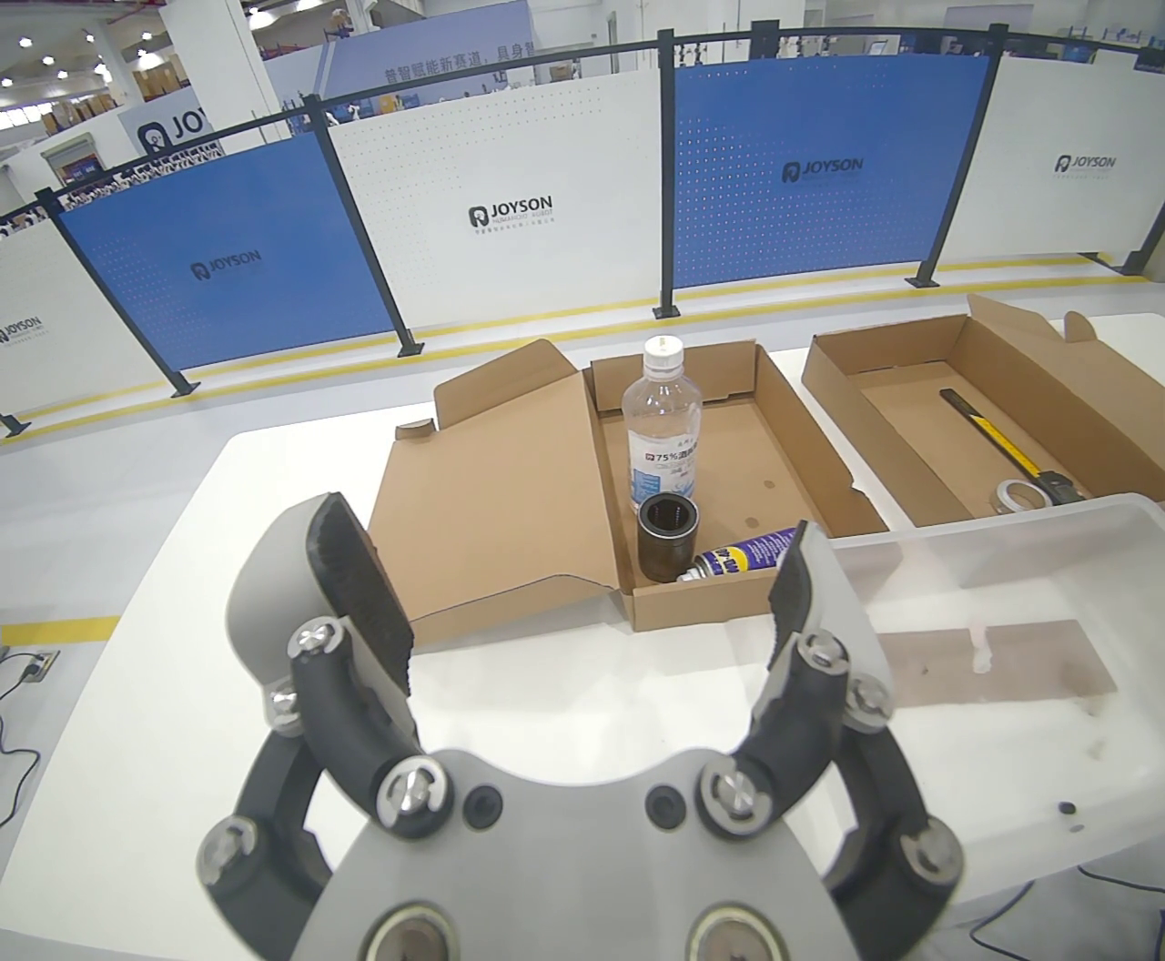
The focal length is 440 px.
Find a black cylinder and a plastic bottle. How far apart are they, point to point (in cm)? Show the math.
Black cylinder: at (669, 519), depth ~ 37.9 cm
Plastic bottle: at (661, 405), depth ~ 34.4 cm
Offset across the image ~ 9.2 cm
Depth offset = 37.9 - 34.4 = 3.5 cm
Straight-line distance = sqrt(offset across the image**2 + depth offset**2) = sqrt(9.2**2 + 3.5**2) = 9.8 cm
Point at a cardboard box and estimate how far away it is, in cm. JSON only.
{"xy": [503, 515], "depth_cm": 42.0}
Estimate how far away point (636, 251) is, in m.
2.213
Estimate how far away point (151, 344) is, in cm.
239.8
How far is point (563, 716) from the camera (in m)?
0.336
